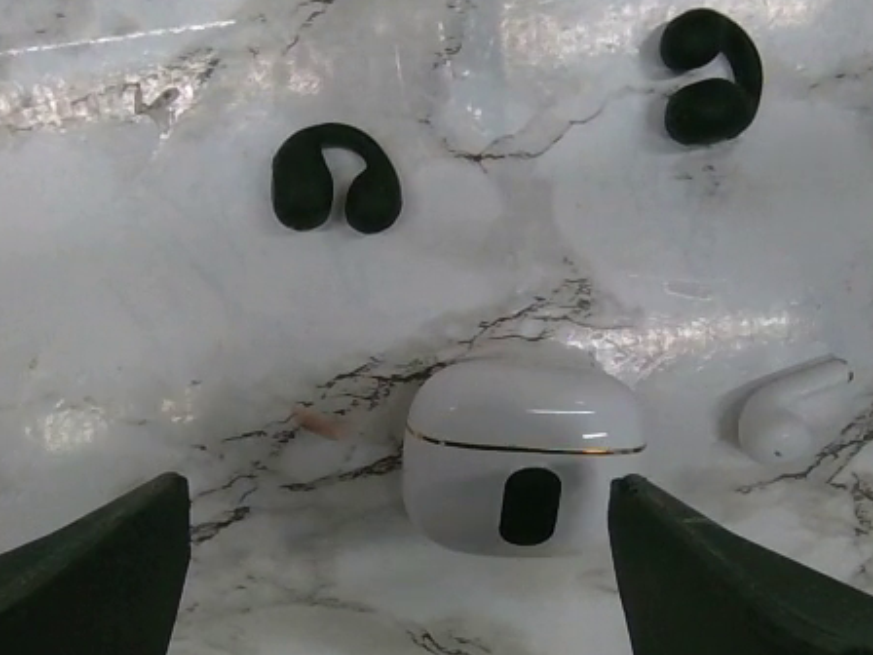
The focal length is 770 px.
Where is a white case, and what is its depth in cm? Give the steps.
Location: (521, 453)
Opposite edges: (404, 454), (640, 454)
Apparent span = 640 - 404 = 236 px
Actual span ≈ 5.3 cm
Distance from the camera = focal length * actual span / apparent span = 770 * 5.3 / 236 = 17.3 cm
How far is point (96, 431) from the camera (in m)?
0.18
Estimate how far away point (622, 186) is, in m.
0.17
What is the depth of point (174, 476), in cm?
14.5
